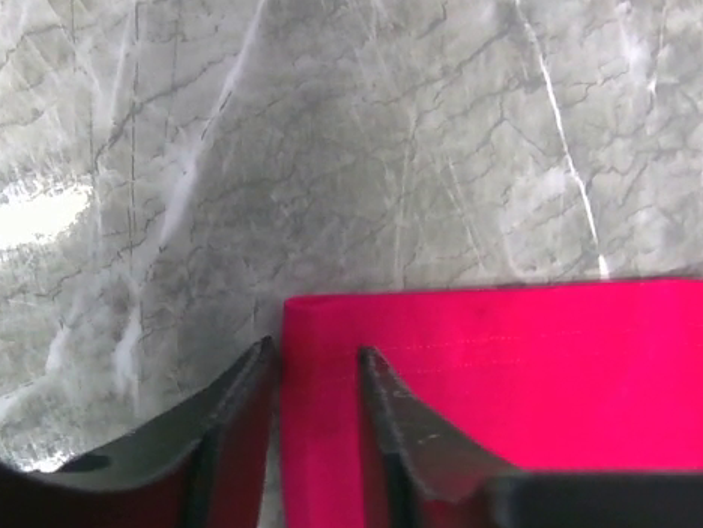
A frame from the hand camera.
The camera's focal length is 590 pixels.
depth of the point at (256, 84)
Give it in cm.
About 14.1 centimetres.
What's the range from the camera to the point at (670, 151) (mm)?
I'd estimate 184 millimetres.
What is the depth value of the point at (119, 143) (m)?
Around 0.133 metres.
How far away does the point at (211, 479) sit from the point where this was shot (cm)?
Approximately 7.9 centimetres.
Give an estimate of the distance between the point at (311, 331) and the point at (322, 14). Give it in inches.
~3.1 inches
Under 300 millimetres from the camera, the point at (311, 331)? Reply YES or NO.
YES
